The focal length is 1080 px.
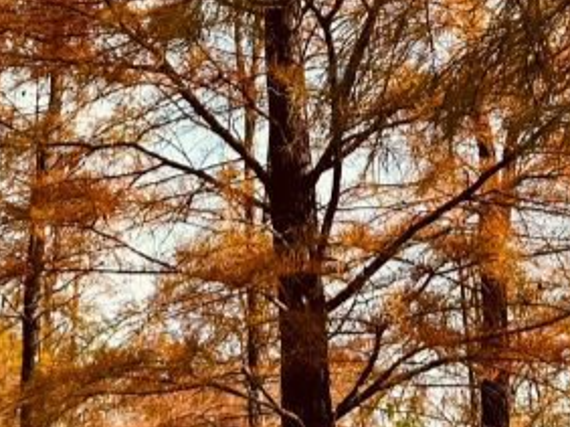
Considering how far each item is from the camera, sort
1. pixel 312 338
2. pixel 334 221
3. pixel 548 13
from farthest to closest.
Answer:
pixel 334 221 > pixel 312 338 > pixel 548 13

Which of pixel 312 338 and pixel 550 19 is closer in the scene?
pixel 550 19

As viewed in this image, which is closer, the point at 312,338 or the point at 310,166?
the point at 312,338

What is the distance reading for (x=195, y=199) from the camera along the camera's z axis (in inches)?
194

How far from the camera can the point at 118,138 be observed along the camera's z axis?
4.81m

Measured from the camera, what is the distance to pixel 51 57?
14.0ft

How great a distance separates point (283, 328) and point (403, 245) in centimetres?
61

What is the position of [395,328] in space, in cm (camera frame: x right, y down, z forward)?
(44, 46, 437)

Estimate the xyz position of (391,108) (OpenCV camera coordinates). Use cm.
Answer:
(37, -37, 386)

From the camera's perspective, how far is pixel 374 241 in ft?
14.8

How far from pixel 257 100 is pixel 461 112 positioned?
2.00 meters

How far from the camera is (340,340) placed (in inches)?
196

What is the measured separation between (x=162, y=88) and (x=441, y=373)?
2079mm

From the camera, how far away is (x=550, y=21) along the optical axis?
9.81 feet

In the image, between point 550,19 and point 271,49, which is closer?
point 550,19

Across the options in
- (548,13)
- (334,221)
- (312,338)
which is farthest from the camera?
(334,221)

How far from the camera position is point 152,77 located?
4.50 metres

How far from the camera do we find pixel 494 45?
3040 millimetres

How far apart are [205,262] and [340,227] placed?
74cm

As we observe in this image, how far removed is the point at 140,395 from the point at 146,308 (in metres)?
0.35

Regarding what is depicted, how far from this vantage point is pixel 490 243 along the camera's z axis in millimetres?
4360

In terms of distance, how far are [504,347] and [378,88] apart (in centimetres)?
118

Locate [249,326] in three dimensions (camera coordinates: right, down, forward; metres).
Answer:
(-0.15, 0.47, 4.51)
